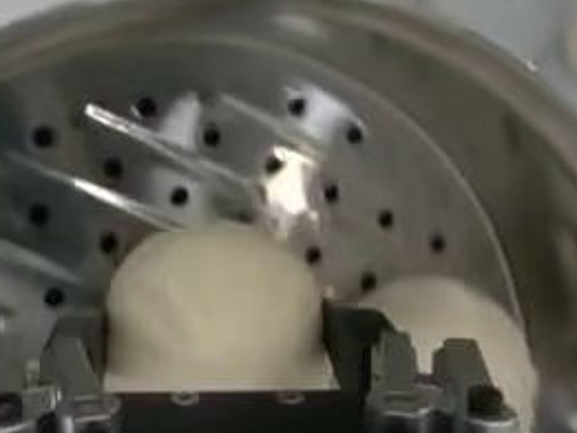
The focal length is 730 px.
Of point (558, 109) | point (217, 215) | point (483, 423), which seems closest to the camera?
point (483, 423)

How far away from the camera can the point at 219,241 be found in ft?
0.772

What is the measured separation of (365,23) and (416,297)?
0.113 meters

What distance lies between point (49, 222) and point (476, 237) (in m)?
0.162

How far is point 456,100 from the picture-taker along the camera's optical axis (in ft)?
0.808

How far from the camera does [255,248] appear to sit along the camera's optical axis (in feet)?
0.777

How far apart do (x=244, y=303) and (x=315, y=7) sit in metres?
0.095

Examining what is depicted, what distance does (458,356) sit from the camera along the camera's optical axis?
7.43 inches

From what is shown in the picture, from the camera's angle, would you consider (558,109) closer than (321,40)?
Yes

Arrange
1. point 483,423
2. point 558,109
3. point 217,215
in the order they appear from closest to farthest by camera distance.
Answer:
1. point 483,423
2. point 558,109
3. point 217,215

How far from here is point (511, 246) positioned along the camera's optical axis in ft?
0.947

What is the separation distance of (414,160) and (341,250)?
0.043 m

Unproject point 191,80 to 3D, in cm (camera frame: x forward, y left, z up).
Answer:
(23.9, 3.3, 4.5)

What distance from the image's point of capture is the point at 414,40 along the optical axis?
0.645 feet

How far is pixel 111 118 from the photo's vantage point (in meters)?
0.231

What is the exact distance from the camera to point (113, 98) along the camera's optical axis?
0.753ft

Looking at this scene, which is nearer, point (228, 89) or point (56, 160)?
point (56, 160)

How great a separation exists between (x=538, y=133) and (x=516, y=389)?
94mm

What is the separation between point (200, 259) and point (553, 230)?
0.123 metres

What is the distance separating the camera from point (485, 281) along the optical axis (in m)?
0.297

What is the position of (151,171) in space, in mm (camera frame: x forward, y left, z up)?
(239, 46, 15)

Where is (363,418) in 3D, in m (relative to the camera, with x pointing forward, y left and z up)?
(0.162, -0.015, -0.043)

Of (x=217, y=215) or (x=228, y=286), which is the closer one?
(x=228, y=286)
